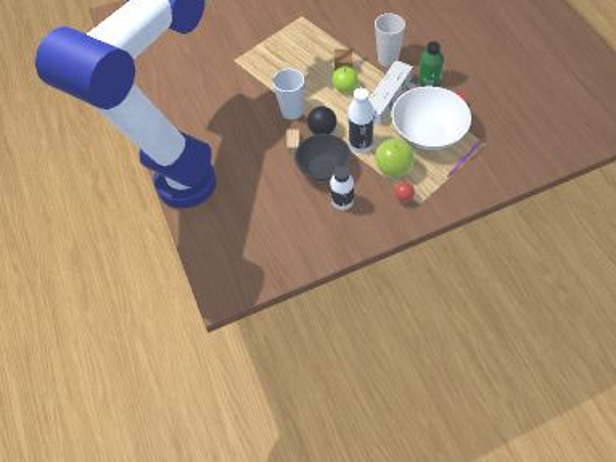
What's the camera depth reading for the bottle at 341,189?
Somewhere near 4.3 ft.

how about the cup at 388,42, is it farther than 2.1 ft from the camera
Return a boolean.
true

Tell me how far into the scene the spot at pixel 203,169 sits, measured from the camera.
The depth is 4.4 ft.

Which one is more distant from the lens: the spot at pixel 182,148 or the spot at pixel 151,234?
That's the spot at pixel 151,234.

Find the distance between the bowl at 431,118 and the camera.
Looks like 4.8 ft.

